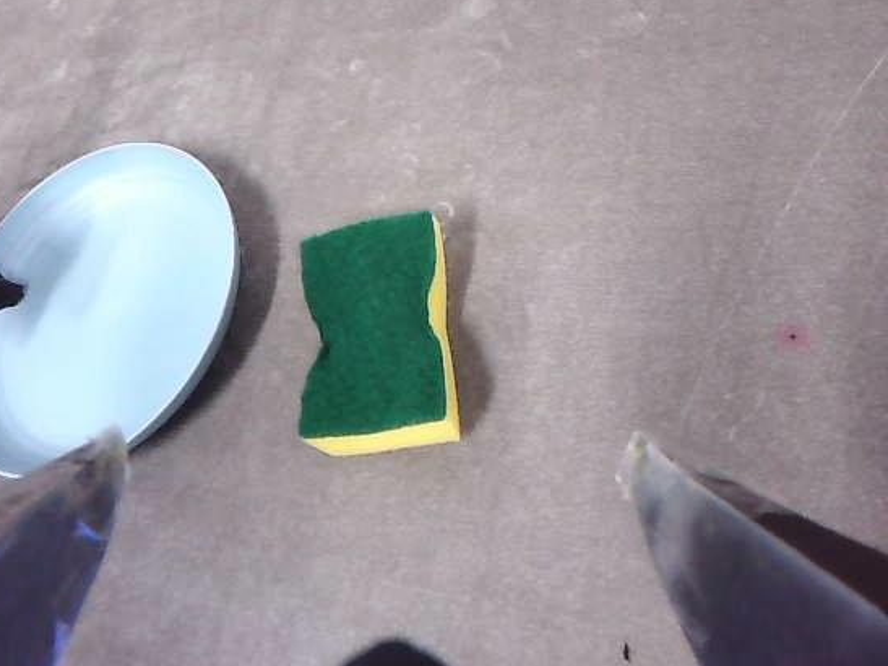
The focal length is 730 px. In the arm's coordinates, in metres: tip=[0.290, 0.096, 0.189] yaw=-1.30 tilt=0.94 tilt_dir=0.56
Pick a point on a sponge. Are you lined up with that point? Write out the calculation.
Sponge: at (380, 379)
Spot straight below the gripper: (545, 595)
Error right in the image ≈ -0.053 m
Error up in the image ≈ 0.082 m
Image right, in the arm's axes = (cos(yaw), sin(yaw)) = (cos(-1.30), sin(-1.30)) = (0.267, -0.964)
Image up, in the arm's axes = (-sin(yaw), cos(yaw)) = (0.964, 0.267)
Move = error right × image right + error up × image up = -0.053 × (0.267, -0.964) + 0.082 × (0.964, 0.267) = (0.065, 0.073) m
New position = tip + move = (0.290, 0.096) + (0.065, 0.073) = (0.355, 0.169) m
Length of the move = √(0.065² + 0.073²) = 0.098 m
Lined up (within 0.02 m)? 0.098 ≥ 0.02, so no
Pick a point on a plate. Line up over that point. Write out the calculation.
Plate: at (120, 249)
Spot straight below the gripper: (545, 595)
Error right in the image ≈ -0.225 m
Error up in the image ≈ 0.200 m
Image right, in the arm's axes = (cos(yaw), sin(yaw)) = (cos(-1.30), sin(-1.30)) = (0.267, -0.964)
Image up, in the arm's axes = (-sin(yaw), cos(yaw)) = (0.964, 0.267)
Move = error right × image right + error up × image up = -0.225 × (0.267, -0.964) + 0.200 × (0.964, 0.267) = (0.133, 0.270) m
New position = tip + move = (0.290, 0.096) + (0.133, 0.270) = (0.423, 0.366) m
Length of the move = √(0.133² + 0.270²) = 0.301 m
Lined up already (within 0.02 m)? 0.301 ≥ 0.02, so no
